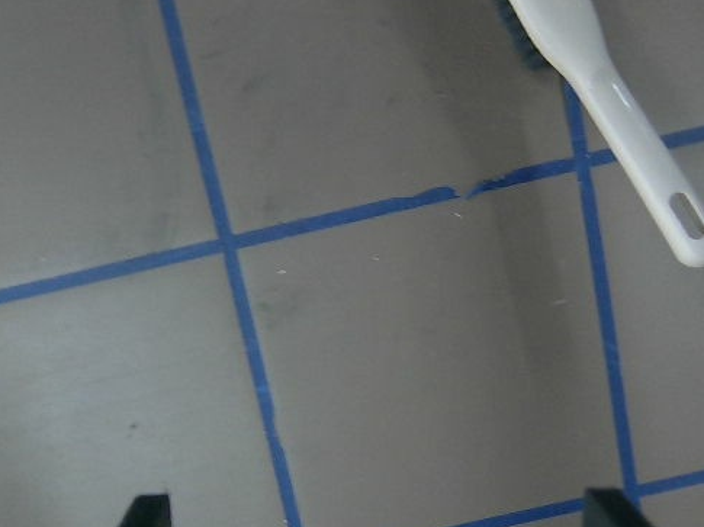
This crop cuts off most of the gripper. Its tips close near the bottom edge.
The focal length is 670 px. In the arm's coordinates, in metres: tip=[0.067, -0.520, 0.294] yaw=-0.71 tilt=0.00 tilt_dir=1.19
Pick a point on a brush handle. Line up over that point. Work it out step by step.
Brush handle: pixel (680, 215)
Spot straight below the gripper: (344, 309)
Gap right in the image ≈ 0.183 m
Gap up in the image ≈ 0.063 m
Image right, in the arm's axes = (cos(yaw), sin(yaw)) = (cos(-0.71), sin(-0.71)) = (0.758, -0.652)
Image up, in the arm's axes = (-sin(yaw), cos(yaw)) = (0.652, 0.758)
Move = gap right * image right + gap up * image up = 0.183 * (0.758, -0.652) + 0.063 * (0.652, 0.758) = (0.180, -0.072) m
Goal = tip + move = (0.067, -0.520) + (0.180, -0.072) = (0.247, -0.592) m
Distance to move = sqrt(0.180^2 + (-0.072)^2) = 0.194 m
Lined up already (within 0.02 m)? 0.194 >= 0.02, so no
